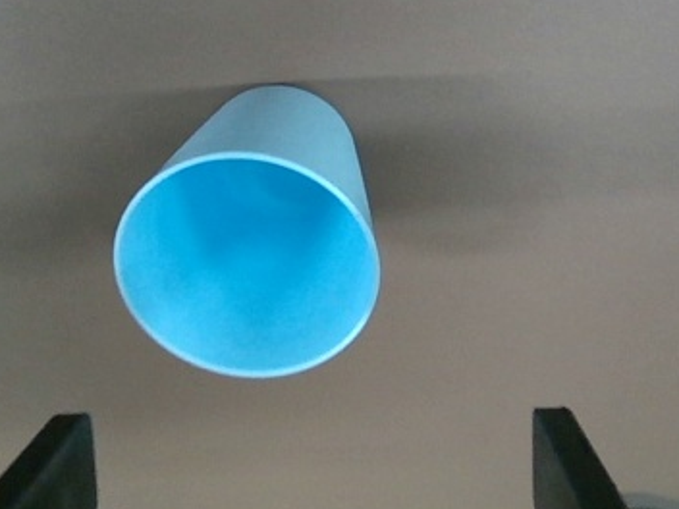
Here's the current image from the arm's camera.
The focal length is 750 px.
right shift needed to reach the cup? No.
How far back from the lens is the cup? 27.9 cm.
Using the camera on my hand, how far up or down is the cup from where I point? Up 0.8 cm.
